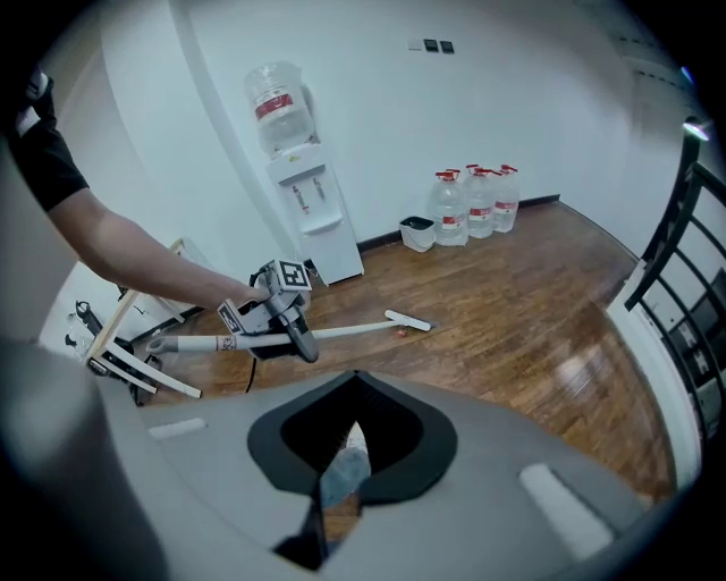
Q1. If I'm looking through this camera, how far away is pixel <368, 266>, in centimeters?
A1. 128.0 cm

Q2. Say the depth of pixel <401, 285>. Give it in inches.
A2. 41.8 in

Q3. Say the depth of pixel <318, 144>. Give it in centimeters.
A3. 67.0 cm

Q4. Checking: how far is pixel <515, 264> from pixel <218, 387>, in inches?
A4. 84.3 in

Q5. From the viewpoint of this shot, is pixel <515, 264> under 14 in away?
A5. No

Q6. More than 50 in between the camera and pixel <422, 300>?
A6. No

